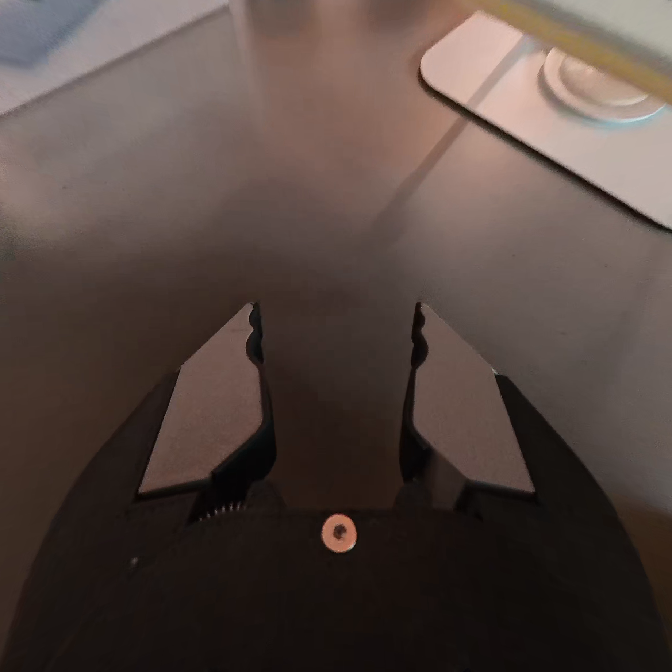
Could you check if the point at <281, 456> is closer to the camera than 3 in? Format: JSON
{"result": false}

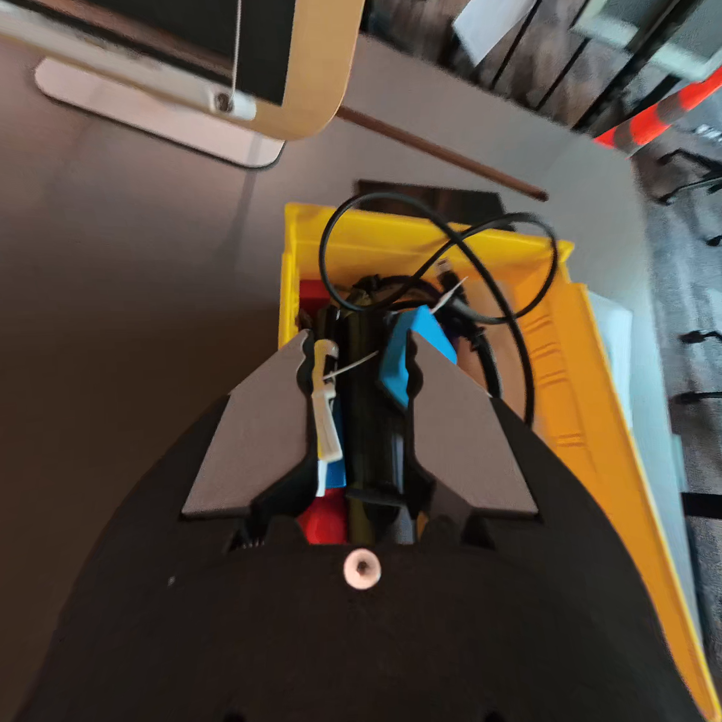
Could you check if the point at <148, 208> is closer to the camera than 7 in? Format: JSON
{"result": false}

